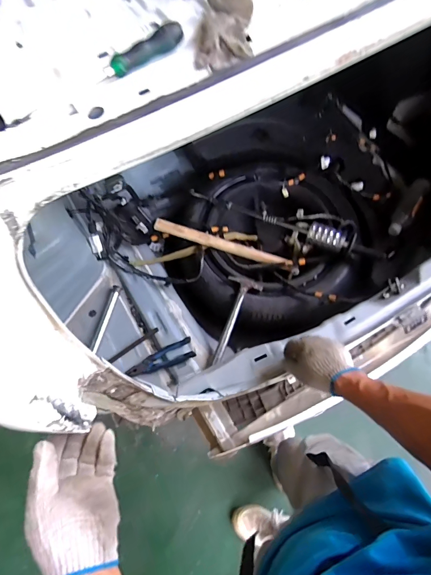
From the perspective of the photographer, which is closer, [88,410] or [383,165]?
[88,410]

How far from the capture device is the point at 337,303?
3.016 feet

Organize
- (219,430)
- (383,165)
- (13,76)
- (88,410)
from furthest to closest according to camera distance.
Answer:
(383,165) > (219,430) > (13,76) > (88,410)

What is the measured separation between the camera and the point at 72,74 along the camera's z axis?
0.506 metres

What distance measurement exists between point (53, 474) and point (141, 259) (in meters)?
0.741

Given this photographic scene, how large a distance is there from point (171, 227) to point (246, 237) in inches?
9.06

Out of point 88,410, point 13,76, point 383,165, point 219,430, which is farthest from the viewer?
point 383,165

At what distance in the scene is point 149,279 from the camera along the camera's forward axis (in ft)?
3.304

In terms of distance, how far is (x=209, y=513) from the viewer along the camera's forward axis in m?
1.191

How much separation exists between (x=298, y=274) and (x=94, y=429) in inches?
28.58

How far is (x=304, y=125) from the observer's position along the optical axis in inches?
48.12

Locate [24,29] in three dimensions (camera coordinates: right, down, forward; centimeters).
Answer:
(-30.0, -40.6, 54.3)

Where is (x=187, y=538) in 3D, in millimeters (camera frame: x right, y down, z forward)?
(-95, 846, 1162)

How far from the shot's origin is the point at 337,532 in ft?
1.272

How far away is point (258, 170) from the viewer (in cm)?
114.1

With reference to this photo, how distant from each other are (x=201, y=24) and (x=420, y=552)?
0.710 meters

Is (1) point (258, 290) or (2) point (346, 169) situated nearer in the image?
(1) point (258, 290)

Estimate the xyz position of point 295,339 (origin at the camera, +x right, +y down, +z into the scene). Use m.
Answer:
(0.146, 0.096, 0.632)

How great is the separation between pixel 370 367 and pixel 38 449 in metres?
0.800

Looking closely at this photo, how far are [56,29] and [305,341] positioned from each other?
2.142 ft

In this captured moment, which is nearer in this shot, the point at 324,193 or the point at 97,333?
the point at 97,333

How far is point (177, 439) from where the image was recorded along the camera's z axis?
4.205 feet

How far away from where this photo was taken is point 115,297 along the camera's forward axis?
981 mm
